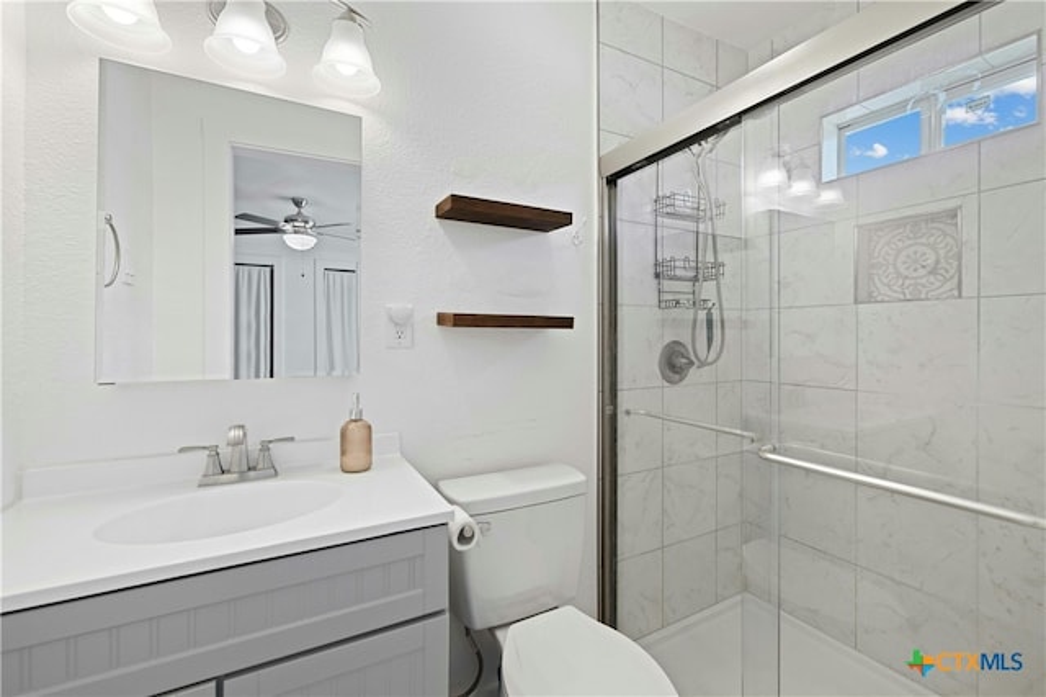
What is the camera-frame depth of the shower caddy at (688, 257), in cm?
157.3
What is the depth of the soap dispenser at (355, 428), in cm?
125.3
